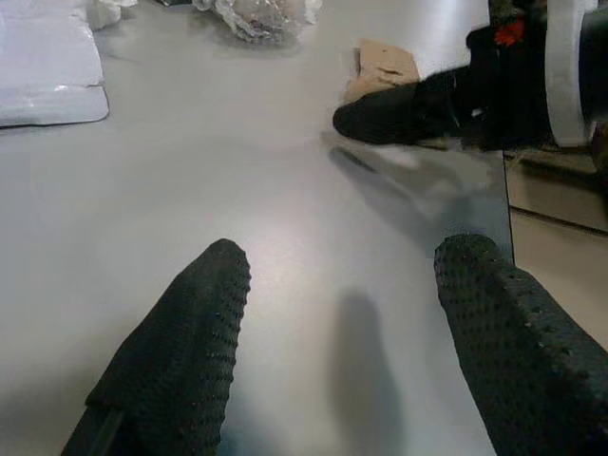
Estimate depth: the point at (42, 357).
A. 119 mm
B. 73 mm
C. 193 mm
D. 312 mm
A

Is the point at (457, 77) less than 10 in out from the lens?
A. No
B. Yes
B

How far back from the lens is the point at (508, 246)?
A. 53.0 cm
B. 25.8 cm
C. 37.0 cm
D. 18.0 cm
D

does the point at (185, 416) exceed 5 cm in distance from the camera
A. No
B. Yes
B

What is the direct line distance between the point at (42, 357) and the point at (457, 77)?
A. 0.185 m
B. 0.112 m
A

